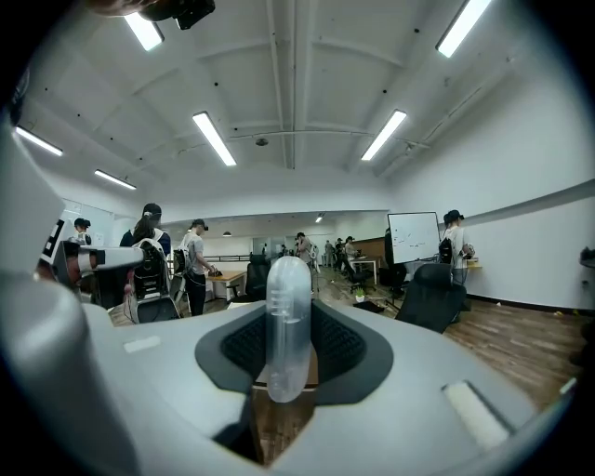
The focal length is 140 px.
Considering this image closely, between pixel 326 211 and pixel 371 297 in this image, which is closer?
pixel 371 297

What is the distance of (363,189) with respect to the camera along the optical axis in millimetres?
3580

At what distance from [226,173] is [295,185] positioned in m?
1.98

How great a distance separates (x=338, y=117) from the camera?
2055 mm

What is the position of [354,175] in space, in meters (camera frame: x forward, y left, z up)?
(3.621, -1.584, 1.669)

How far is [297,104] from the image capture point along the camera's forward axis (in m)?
1.70

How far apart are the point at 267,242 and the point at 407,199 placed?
519.6cm

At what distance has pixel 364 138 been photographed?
248.1 cm

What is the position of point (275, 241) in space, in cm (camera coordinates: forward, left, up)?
(595.4, 98.0, -29.5)

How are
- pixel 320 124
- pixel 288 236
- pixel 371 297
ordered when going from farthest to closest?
pixel 288 236 > pixel 371 297 > pixel 320 124

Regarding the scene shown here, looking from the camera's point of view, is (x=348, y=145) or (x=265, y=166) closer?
(x=348, y=145)

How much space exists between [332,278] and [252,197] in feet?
12.96

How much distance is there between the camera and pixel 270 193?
350.3cm

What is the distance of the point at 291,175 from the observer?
356.5 centimetres

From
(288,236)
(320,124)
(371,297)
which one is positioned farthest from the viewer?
(288,236)

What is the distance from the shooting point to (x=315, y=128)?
2343mm

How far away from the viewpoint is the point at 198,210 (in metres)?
3.37

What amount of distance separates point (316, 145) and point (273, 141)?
37.75 inches

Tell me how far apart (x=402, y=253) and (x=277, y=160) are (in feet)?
11.66

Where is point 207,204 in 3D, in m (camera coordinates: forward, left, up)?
(3.403, 2.482, 0.832)

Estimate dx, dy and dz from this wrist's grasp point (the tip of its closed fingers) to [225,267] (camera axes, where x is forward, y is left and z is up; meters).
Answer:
(3.036, 1.772, -0.750)

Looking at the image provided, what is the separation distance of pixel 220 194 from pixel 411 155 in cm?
485.1

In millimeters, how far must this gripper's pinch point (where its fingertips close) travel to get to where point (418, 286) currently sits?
1243

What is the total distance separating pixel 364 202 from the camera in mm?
3542

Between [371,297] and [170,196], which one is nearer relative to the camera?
[371,297]

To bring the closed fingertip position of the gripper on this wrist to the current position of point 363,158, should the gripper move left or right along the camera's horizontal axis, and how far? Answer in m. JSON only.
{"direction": "right", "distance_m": 1.237}

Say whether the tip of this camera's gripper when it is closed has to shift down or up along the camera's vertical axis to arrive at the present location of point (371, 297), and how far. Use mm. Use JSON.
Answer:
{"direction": "down", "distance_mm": 1360}
